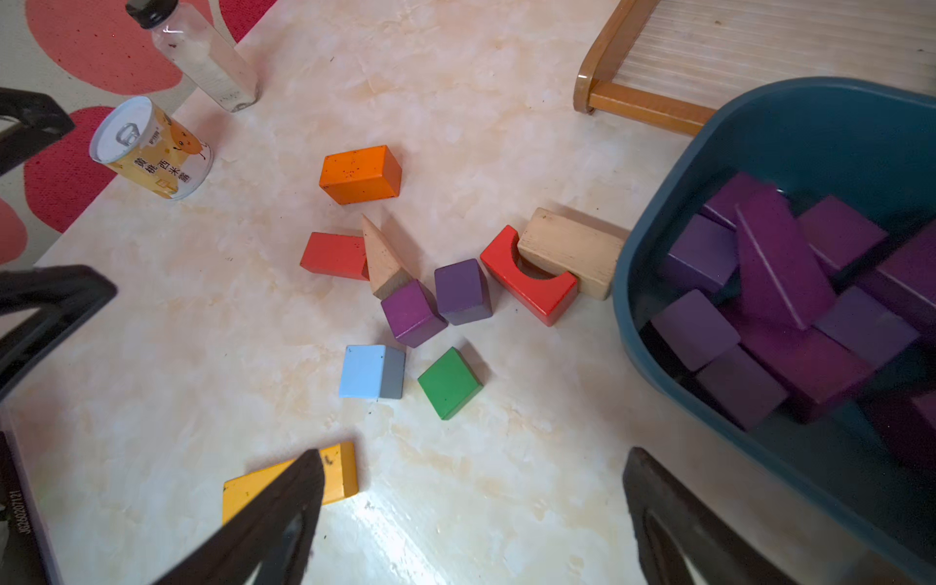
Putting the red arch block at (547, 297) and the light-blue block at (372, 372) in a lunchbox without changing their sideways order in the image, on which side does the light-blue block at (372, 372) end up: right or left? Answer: left
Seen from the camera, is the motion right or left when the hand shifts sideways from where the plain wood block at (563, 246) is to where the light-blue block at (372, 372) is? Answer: left
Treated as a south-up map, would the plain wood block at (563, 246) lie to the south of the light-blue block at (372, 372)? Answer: yes
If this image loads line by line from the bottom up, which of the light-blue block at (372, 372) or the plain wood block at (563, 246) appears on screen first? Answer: the light-blue block
